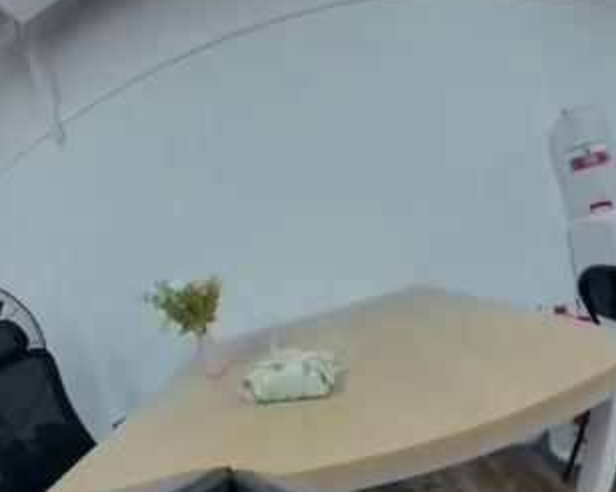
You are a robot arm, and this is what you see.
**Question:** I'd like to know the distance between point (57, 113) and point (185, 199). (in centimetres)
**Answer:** About 98.6 centimetres.

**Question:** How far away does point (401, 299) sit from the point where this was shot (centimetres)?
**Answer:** About 111.8 centimetres.

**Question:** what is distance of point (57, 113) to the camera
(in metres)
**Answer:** About 1.336 metres.

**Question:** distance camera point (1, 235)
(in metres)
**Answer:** About 1.266 metres.

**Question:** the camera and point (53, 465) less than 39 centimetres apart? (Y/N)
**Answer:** N.

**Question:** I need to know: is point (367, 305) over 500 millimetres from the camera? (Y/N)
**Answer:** Y.

